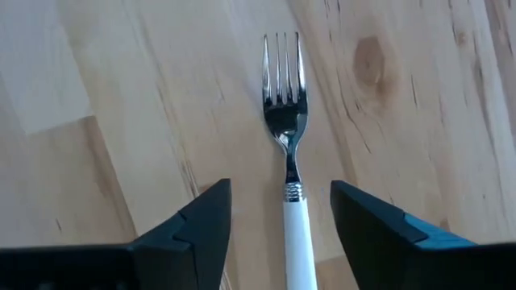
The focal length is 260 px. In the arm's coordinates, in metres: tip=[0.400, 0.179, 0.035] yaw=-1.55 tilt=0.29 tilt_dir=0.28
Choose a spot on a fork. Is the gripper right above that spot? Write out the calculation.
Fork: at (290, 174)
Going straight down, the gripper lands at: (286, 174)
Gap right in the image ≈ 0.002 m
Gap up in the image ≈ 0.000 m
Image right, in the arm's axes = (cos(yaw), sin(yaw)) = (cos(-1.55), sin(-1.55)) = (0.021, -1.000)
Image up, in the arm's axes = (-sin(yaw), cos(yaw)) = (1.000, 0.021)
Move = gap right · image right + gap up · image up = 0.002 · (0.021, -1.000) + 0.000 · (1.000, 0.021) = (0.000, -0.002) m
Target = tip + move = (0.400, 0.179) + (0.000, -0.002) = (0.400, 0.177) m
Length of the move = √(0.000² + (-0.002)²) = 0.002 m
Lined up (within 0.02 m)? 0.002 < 0.02, so yes
